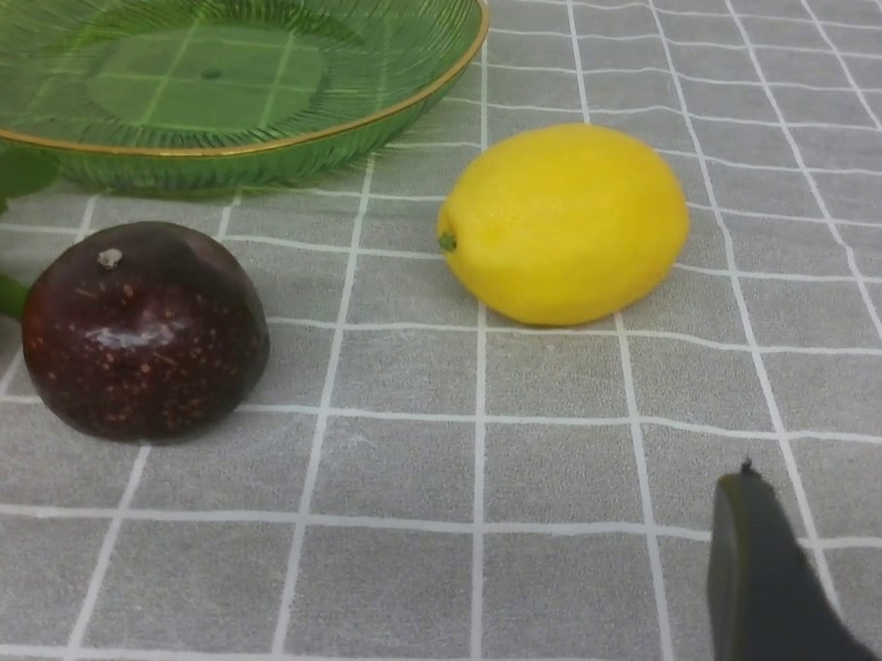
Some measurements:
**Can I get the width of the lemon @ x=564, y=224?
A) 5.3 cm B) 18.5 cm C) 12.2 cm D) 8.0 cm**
D)

